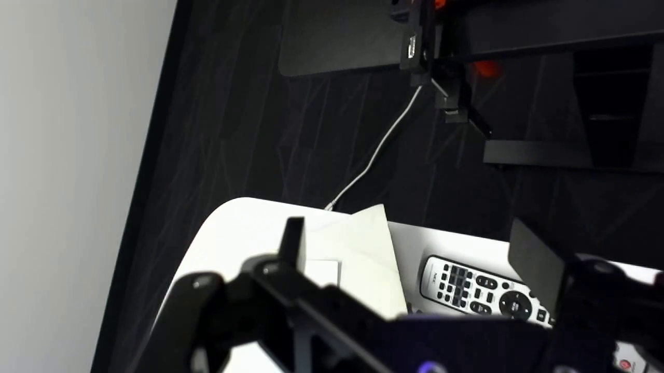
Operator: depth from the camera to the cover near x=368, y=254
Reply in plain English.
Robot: In this image, the depth of the cover near x=368, y=254 is roughly 0.47 metres.
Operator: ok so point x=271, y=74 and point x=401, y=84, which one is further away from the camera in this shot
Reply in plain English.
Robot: Of point x=271, y=74 and point x=401, y=84, the more remote from the camera is point x=271, y=74.
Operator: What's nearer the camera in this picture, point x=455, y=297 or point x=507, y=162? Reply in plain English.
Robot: Weighing point x=455, y=297 against point x=507, y=162 for camera distance, the nearer is point x=455, y=297.
